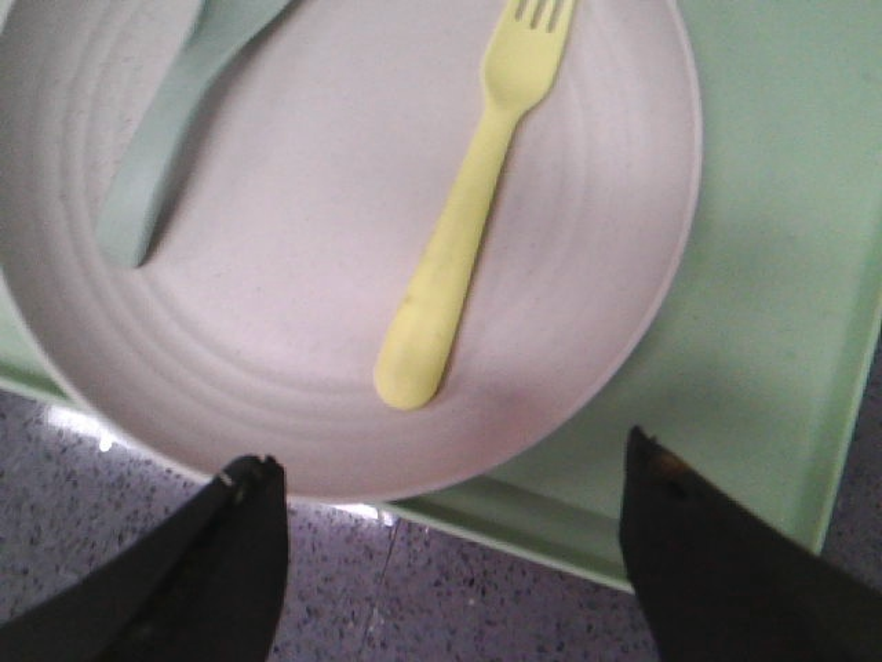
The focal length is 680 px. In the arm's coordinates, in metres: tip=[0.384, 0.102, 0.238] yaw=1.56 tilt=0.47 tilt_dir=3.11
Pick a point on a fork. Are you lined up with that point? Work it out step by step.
Fork: pixel (469, 235)
Going straight down, the gripper lands at: (450, 451)
Offset right in the image ≈ 0.008 m
Offset up in the image ≈ 0.072 m
Image right, in the arm's axes = (cos(yaw), sin(yaw)) = (cos(1.56), sin(1.56)) = (0.011, 1.000)
Image up, in the arm's axes = (-sin(yaw), cos(yaw)) = (-1.000, 0.011)
Move = offset right × image right + offset up × image up = 0.008 × (0.011, 1.000) + 0.072 × (-1.000, 0.011) = (-0.072, 0.009) m
Target = tip + move = (0.384, 0.102) + (-0.072, 0.009) = (0.312, 0.111) m
Length of the move = √((-0.072)² + 0.009²) = 0.073 m
Lined up (within 0.02 m)? 0.073 ≥ 0.02, so no
